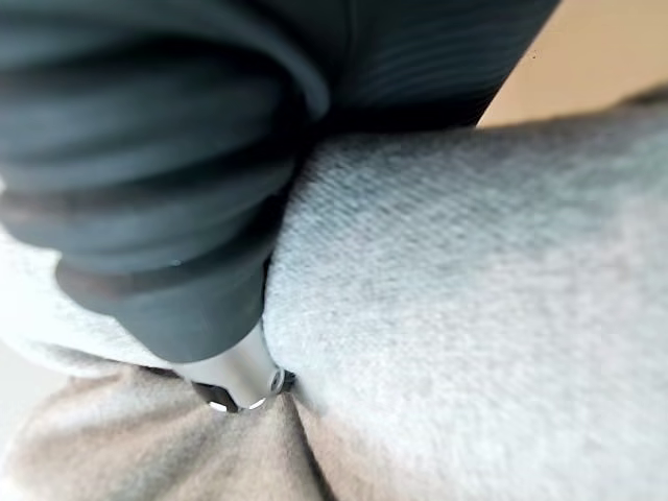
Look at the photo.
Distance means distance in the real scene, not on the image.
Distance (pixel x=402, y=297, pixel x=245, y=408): 6.2 centimeters
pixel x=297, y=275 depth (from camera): 7.7 centimeters
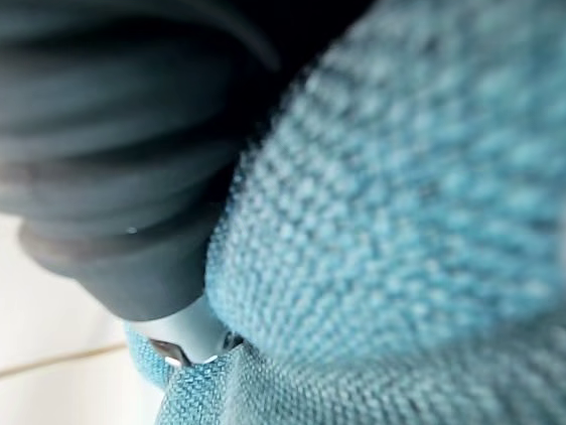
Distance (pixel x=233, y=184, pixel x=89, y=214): 2.7 centimeters
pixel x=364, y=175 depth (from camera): 4.3 centimeters
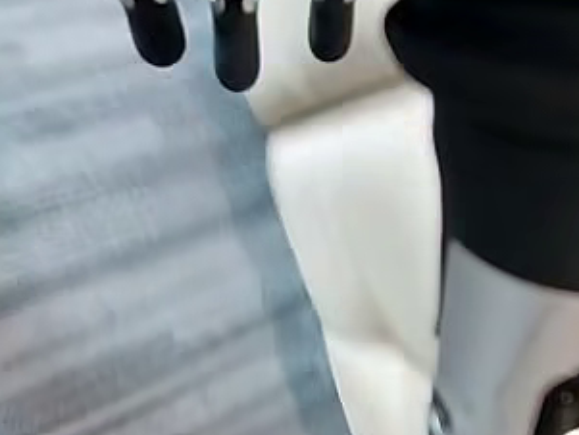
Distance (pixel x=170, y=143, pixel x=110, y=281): 15.9 centimeters
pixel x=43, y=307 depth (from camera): 59.2 centimeters
